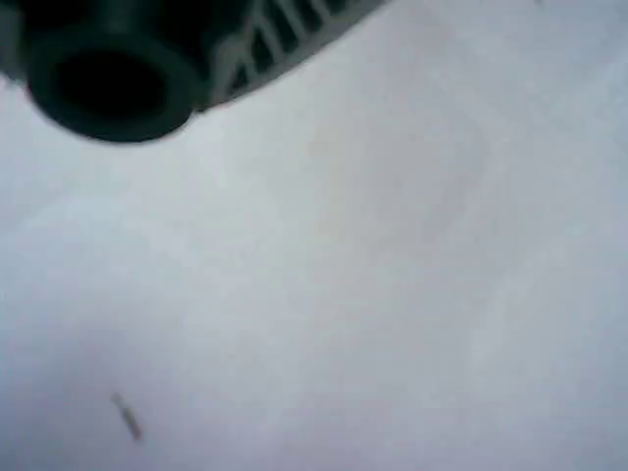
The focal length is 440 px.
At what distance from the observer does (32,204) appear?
199 millimetres

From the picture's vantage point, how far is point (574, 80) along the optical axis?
164 mm

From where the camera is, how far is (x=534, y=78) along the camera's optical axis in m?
0.165

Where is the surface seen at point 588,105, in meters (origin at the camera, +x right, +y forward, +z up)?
(0.105, 0.168, 0.046)

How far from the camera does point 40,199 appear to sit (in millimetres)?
197

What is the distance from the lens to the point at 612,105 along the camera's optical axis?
0.167 metres

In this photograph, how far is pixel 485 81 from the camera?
0.166 metres

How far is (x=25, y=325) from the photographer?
0.226m

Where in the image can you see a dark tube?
(108, 83)

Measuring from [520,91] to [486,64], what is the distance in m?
0.017

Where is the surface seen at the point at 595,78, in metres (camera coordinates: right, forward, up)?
(0.105, 0.164, 0.055)

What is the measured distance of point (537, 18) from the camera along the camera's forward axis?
0.512 ft
